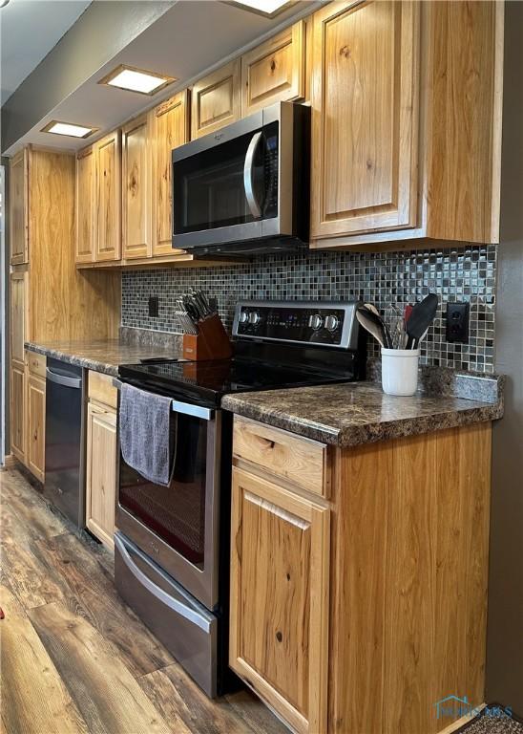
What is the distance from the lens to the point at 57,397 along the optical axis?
307cm

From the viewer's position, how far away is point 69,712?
1611mm

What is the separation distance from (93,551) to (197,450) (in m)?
1.24

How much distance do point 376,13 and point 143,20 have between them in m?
0.93

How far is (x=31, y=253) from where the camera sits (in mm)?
3592

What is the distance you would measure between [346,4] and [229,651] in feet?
6.06

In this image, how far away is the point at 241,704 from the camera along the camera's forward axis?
1672 mm

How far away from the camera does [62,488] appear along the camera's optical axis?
3008mm

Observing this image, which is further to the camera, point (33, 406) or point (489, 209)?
point (33, 406)

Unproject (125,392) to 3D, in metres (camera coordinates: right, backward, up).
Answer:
(-0.48, -2.10, -0.09)

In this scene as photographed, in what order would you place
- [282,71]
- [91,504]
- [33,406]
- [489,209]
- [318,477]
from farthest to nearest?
[33,406]
[91,504]
[282,71]
[489,209]
[318,477]

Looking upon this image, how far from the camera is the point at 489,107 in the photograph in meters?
1.59

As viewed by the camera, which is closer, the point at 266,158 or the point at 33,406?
the point at 266,158

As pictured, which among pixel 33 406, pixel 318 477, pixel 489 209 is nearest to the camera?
pixel 318 477

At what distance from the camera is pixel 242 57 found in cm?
208

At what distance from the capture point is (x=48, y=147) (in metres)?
3.61

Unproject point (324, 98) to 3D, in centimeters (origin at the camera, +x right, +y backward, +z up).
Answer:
(18, -175, 79)

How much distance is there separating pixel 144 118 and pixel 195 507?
195 centimetres

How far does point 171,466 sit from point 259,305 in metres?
0.88

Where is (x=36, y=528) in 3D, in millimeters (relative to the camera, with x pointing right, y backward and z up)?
(-1119, -2943, -805)

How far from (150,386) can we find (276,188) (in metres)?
0.77

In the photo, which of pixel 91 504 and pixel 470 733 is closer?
pixel 470 733

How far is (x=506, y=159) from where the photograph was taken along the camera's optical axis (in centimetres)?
157
